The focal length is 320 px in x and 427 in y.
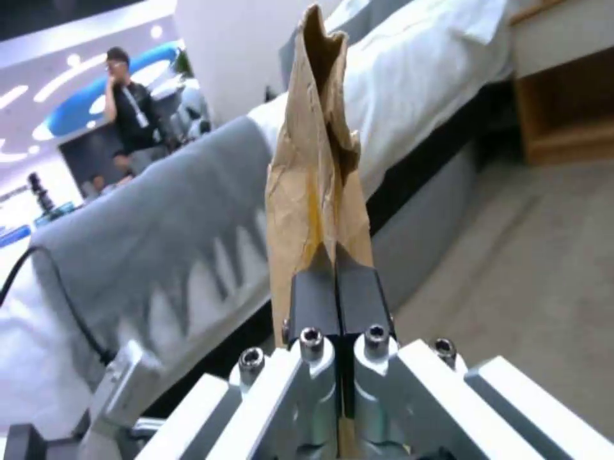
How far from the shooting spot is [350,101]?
782 mm

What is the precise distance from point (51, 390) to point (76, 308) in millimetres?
93

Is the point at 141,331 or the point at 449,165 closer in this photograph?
the point at 141,331

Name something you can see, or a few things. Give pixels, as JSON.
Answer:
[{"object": "brown paper bag", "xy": [316, 172]}]

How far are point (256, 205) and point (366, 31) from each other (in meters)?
1.17

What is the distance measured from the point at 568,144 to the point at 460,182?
394mm

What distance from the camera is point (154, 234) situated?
56.2cm

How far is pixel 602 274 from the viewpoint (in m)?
0.70

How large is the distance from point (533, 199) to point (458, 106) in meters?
0.35

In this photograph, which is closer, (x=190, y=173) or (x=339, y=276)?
(x=339, y=276)

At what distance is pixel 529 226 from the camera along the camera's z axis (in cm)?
93.9

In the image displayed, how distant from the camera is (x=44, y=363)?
473 millimetres

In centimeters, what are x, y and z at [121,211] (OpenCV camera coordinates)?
(-32.3, -1.9, 54.5)

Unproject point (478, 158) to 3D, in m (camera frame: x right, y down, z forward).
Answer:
(0.731, -0.216, 1.333)

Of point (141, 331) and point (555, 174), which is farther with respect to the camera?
point (555, 174)

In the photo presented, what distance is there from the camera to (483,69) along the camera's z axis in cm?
104.5

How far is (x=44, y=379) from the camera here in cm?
46.9

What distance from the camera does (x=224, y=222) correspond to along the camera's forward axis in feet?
2.03
